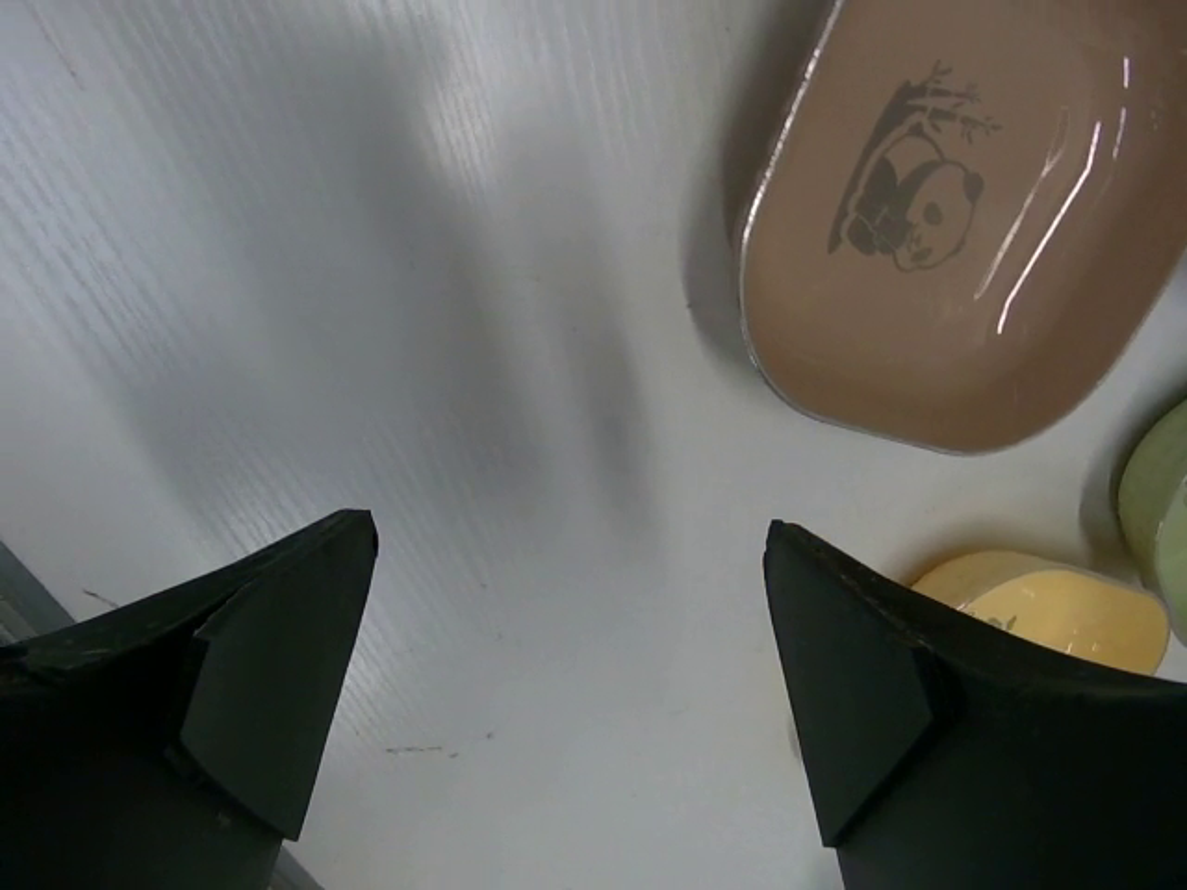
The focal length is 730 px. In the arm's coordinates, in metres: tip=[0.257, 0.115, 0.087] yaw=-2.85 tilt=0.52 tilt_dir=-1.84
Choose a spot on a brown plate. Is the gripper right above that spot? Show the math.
Brown plate: at (967, 221)
Going straight down, the gripper lands at: (498, 398)
Gap right in the image ≈ 0.154 m
Gap up in the image ≈ 0.047 m
Image right, in the arm's axes = (cos(yaw), sin(yaw)) = (cos(-2.85), sin(-2.85)) = (-0.958, -0.287)
Image up, in the arm's axes = (-sin(yaw), cos(yaw)) = (0.287, -0.958)
Move = gap right · image right + gap up · image up = 0.154 · (-0.958, -0.287) + 0.047 · (0.287, -0.958) = (-0.134, -0.089) m
New position = tip + move = (0.257, 0.115) + (-0.134, -0.089) = (0.123, 0.026) m
Length of the move = √((-0.134)² + (-0.089)²) = 0.161 m
Lined up (within 0.02 m)? 0.161 ≥ 0.02, so no
